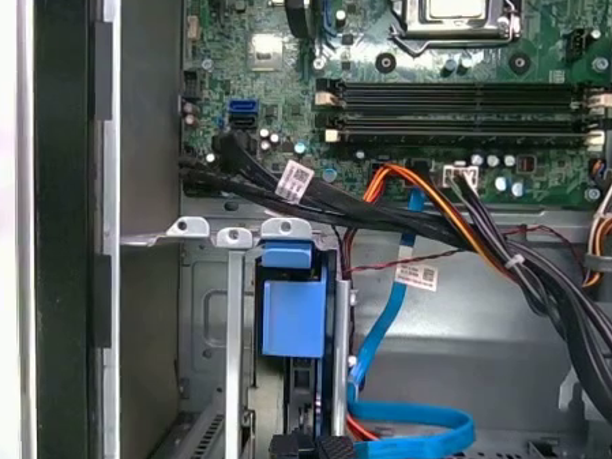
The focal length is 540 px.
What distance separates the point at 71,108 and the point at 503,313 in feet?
0.909

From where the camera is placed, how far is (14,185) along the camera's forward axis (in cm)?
35.7

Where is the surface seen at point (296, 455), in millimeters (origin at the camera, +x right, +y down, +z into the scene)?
(-3, 63, 148)

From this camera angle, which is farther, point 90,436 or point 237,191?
point 237,191

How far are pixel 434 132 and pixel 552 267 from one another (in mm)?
97

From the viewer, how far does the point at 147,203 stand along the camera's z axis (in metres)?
0.263

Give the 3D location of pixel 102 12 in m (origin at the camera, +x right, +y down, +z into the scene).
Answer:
(-0.067, -0.072, 0.178)

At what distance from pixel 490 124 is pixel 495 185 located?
0.035 meters

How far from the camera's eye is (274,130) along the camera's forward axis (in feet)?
1.069

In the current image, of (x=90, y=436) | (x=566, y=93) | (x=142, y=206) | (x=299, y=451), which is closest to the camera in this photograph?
(x=299, y=451)

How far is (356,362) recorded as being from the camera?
0.919ft

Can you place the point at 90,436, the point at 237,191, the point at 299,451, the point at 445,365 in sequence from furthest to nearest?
1. the point at 445,365
2. the point at 237,191
3. the point at 90,436
4. the point at 299,451

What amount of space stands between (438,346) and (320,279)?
18.1 centimetres

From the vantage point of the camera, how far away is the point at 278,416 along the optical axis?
19.4cm

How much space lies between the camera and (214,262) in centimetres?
34.7

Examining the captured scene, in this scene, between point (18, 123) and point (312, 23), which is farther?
point (18, 123)

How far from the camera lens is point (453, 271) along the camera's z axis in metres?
0.343

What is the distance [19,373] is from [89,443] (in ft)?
0.730

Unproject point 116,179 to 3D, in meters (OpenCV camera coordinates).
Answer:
(-0.063, -0.017, 0.177)

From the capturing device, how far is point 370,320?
0.346 m

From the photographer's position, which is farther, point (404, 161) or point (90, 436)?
point (404, 161)

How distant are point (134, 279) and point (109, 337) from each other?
3.24 inches

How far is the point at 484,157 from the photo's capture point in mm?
315
